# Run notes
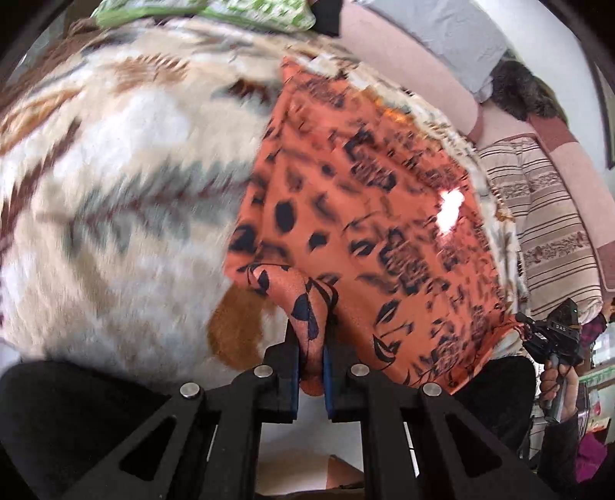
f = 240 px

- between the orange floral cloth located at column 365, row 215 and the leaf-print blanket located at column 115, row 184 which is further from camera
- the orange floral cloth
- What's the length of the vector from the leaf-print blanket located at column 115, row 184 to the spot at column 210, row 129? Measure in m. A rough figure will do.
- around 0.10 m
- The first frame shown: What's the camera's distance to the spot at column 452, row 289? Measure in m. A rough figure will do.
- around 0.26 m
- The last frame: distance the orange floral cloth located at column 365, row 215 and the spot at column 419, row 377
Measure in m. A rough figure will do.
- around 0.18 m
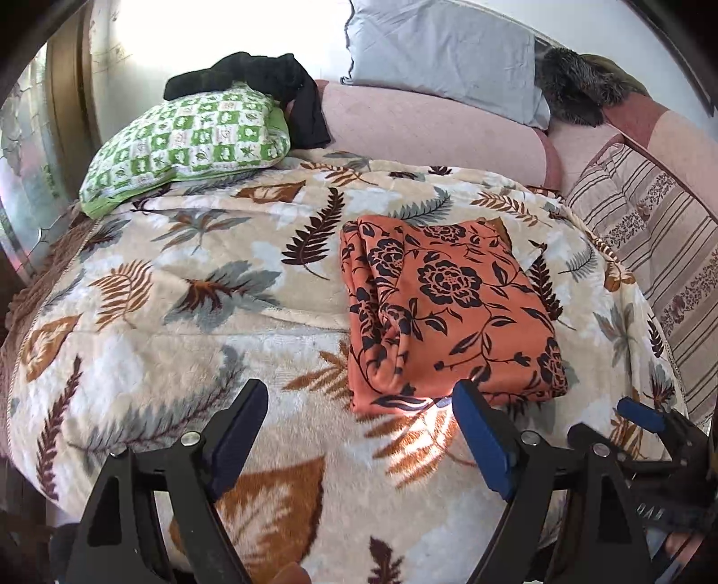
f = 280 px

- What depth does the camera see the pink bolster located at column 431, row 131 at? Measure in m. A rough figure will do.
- around 0.55 m
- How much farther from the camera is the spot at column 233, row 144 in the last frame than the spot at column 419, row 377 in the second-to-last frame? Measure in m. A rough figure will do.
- 0.22 m
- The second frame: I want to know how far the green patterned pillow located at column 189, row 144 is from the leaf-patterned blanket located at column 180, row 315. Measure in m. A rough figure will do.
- around 0.36 m
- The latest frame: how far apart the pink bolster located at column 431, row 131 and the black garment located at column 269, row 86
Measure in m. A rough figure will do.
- around 0.41 m
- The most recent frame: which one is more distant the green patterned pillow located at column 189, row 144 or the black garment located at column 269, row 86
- the black garment
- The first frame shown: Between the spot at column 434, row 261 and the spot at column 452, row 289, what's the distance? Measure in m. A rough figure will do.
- around 0.05 m
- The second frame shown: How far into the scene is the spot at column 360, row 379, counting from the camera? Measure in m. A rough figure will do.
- around 0.24 m
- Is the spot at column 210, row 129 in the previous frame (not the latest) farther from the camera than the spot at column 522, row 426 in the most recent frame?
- nope
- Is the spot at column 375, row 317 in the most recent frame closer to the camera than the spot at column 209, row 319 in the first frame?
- nope
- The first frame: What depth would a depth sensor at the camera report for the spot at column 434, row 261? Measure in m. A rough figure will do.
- around 0.26 m
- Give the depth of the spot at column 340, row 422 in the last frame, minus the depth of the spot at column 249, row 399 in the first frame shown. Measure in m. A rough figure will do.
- 0.17 m
